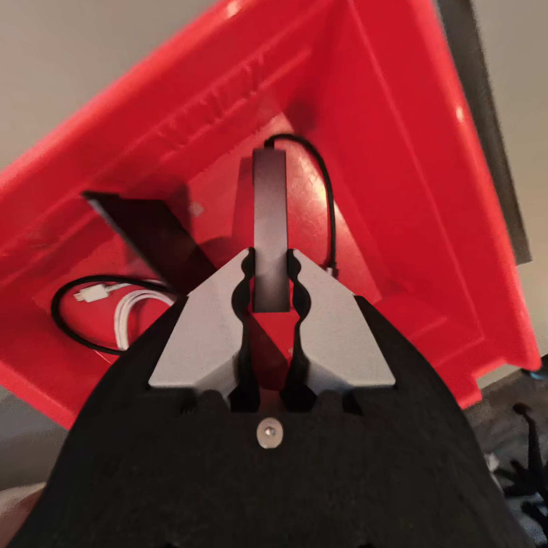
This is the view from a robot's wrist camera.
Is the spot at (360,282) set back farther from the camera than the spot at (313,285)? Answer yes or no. yes
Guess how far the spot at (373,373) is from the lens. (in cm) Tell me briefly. Approximately 6.5 cm.
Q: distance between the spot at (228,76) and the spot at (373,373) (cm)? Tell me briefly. roughly 12.7 cm
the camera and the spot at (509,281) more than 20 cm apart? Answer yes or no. no
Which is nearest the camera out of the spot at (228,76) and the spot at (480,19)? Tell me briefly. The closer one is the spot at (228,76).
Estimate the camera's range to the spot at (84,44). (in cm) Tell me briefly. Looks like 14.7 cm.
